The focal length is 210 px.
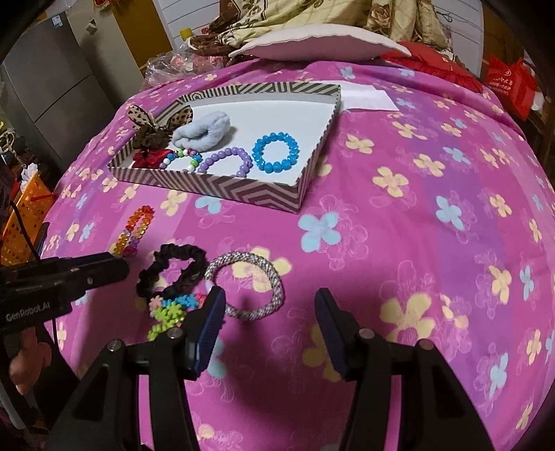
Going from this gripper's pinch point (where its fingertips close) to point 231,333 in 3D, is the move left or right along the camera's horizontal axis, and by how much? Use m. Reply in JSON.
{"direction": "left", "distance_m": 0.027}

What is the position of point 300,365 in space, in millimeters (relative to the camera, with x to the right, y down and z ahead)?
(22, 86, 123)

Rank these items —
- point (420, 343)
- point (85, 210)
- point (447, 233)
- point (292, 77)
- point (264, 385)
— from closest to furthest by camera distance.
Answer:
1. point (420, 343)
2. point (264, 385)
3. point (447, 233)
4. point (85, 210)
5. point (292, 77)

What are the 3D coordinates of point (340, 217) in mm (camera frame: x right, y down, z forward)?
(62, -17, 174)

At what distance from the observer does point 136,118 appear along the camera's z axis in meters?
0.276

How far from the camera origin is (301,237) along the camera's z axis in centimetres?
17.1

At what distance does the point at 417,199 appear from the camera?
0.546 feet

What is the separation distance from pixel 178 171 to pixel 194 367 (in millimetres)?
182

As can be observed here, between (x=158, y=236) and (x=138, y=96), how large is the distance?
820 millimetres

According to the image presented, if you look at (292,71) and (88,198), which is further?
(292,71)

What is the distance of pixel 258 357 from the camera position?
13.1 centimetres

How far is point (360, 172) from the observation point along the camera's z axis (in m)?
0.194

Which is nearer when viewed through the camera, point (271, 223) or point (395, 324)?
point (395, 324)

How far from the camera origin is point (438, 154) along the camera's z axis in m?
0.190

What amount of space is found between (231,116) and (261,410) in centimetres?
37.9

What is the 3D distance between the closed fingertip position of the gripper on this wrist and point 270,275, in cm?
2.8

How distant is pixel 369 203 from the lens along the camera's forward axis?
17.4 centimetres

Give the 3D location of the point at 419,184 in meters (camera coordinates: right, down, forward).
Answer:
(0.157, -0.055, 0.174)

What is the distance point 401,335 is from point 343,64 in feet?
1.656

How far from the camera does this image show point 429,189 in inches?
6.64

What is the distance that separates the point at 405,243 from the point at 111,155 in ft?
1.791

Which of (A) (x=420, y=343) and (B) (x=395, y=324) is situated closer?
(A) (x=420, y=343)

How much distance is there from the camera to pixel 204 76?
510 millimetres

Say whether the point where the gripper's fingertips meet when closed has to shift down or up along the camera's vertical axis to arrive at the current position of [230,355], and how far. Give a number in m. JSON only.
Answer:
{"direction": "down", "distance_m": 0.049}

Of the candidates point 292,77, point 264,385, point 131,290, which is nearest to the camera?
point 264,385

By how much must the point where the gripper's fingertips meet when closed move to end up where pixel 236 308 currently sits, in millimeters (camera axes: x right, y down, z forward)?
(-25, 17, 22)

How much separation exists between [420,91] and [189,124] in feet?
1.547
